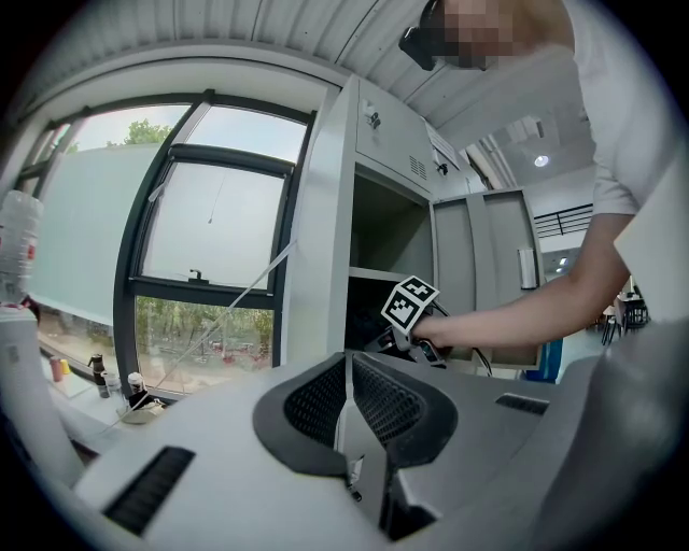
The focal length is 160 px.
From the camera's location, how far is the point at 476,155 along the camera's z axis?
3.225 m

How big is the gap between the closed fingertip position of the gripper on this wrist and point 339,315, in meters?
0.136

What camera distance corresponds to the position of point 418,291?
0.273m

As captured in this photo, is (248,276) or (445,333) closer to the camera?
(445,333)

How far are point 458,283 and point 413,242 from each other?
0.596 ft

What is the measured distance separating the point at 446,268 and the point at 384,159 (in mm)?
304

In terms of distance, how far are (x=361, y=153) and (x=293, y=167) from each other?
848 millimetres

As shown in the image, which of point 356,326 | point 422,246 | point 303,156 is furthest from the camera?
point 303,156

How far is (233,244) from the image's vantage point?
0.751 meters

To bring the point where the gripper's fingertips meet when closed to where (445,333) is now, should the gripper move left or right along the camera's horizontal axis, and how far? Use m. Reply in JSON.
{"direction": "right", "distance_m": 0.159}

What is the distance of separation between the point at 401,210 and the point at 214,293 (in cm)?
88.4

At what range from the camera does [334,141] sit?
34.7cm

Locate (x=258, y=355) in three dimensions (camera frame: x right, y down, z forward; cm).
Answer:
(-49.3, 45.8, 79.8)

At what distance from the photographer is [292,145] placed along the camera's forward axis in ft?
3.166

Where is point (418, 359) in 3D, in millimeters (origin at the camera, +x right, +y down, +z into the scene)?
(135, 160, 269)

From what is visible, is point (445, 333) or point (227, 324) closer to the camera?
point (445, 333)

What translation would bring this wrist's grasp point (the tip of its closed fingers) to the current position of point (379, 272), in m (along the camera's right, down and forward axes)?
(0.066, -0.058, 0.248)

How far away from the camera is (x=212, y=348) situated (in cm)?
70.3

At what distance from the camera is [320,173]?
1.380ft

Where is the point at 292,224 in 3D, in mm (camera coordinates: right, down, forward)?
(-302, -284, 863)

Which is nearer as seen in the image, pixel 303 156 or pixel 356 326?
pixel 356 326

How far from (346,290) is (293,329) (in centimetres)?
30.6

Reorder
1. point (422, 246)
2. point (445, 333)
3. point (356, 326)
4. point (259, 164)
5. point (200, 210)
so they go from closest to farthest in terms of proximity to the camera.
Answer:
point (445, 333) → point (356, 326) → point (422, 246) → point (200, 210) → point (259, 164)

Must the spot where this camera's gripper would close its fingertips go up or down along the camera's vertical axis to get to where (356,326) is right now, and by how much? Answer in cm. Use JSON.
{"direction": "down", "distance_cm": 7.5}

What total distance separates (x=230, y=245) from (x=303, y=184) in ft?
1.682

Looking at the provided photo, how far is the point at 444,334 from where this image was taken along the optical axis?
24.3 cm

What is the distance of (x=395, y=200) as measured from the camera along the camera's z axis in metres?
0.418
